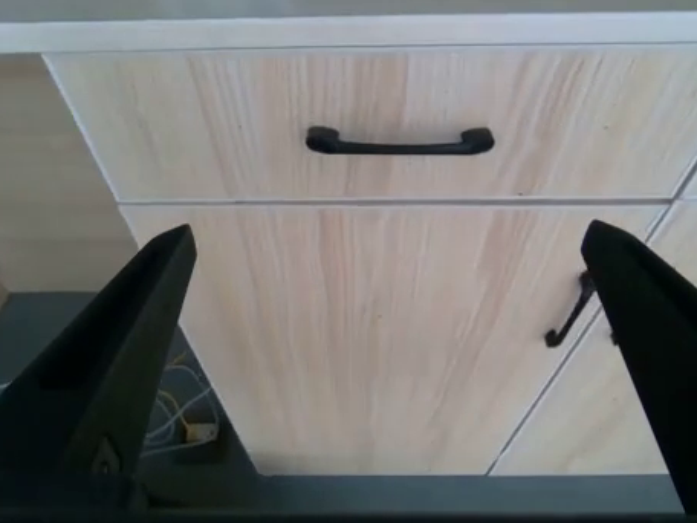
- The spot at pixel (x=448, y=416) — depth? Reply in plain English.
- From where the picture was taken, the spot at pixel (x=448, y=416) is about 80.2 cm away.
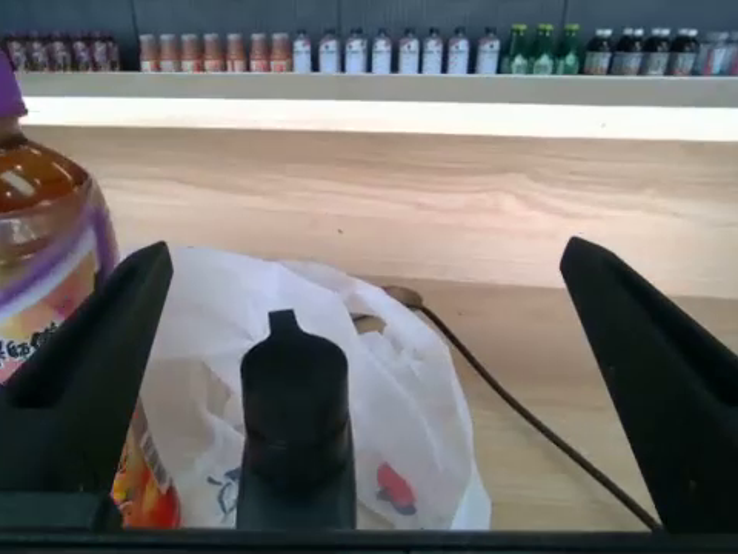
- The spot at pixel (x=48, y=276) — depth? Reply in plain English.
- From where the picture was taken, the spot at pixel (x=48, y=276) is about 14.6 cm away.
